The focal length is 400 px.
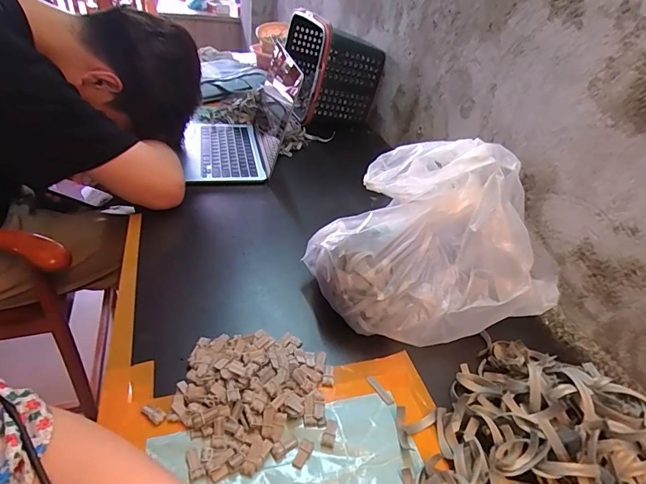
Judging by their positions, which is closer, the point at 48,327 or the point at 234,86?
the point at 48,327

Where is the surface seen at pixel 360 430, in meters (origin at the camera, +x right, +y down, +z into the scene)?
(0.037, 0.186, 0.395)

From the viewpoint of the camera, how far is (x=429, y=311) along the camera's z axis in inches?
18.27

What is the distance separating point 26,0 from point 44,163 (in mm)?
246

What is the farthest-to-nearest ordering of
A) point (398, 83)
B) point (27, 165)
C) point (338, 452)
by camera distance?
point (398, 83)
point (27, 165)
point (338, 452)

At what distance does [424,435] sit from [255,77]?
1.332 m

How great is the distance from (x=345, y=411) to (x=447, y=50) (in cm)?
72.5

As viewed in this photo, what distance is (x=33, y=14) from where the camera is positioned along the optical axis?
0.605 metres

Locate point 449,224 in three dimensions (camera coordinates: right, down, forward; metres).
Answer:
(0.160, -0.022, 0.511)

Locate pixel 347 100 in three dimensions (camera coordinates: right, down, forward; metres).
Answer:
(0.070, -0.397, 1.122)

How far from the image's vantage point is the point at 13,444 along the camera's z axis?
0.263m

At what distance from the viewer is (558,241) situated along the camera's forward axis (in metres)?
0.582

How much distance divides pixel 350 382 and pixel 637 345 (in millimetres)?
350

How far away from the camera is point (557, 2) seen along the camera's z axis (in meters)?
0.559

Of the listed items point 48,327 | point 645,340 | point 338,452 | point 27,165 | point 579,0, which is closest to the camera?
point 338,452

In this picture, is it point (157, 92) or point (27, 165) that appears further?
point (157, 92)

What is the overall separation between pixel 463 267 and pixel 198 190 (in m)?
0.500

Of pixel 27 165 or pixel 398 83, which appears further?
pixel 398 83

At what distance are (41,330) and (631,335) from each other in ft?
3.255

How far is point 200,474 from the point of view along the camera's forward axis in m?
0.341

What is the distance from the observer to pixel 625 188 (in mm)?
487

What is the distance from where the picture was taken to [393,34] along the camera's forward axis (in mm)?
1071

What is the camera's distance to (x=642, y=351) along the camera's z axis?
1.578ft
